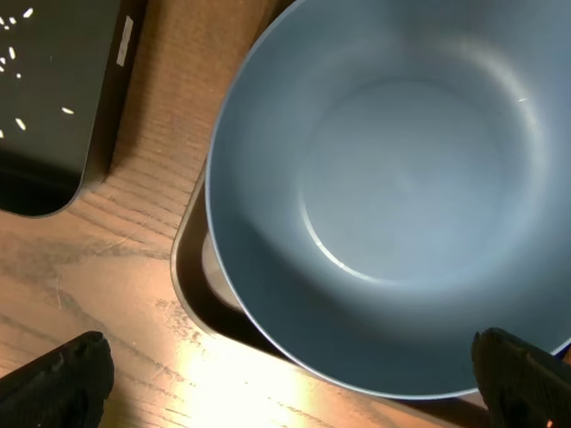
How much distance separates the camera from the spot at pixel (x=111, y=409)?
Looks like 24.4 cm.
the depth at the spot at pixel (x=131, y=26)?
The spot at pixel (x=131, y=26) sits about 18.9 cm away.
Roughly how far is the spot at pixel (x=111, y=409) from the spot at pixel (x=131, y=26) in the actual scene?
Roughly 22.6 cm in a straight line.
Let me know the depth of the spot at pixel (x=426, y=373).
Its depth is about 19.2 cm.
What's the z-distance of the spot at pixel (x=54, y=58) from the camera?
Estimated at 20.6 cm.
